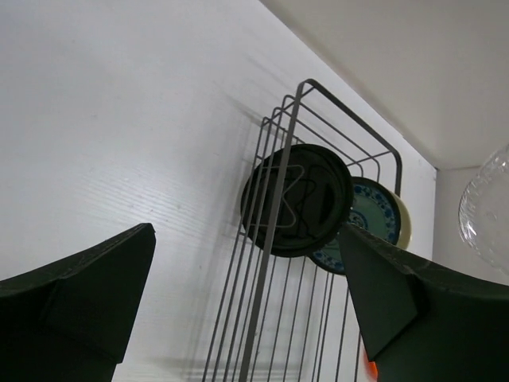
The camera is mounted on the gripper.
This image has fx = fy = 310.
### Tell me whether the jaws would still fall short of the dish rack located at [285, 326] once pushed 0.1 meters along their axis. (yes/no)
No

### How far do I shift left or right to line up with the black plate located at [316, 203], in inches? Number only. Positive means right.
3.1

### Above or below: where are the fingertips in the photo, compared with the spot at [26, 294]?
Above

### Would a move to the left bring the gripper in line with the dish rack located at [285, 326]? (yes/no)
No

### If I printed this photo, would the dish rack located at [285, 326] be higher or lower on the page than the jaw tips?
Lower

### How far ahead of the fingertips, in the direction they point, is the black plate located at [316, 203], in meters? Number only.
0.147

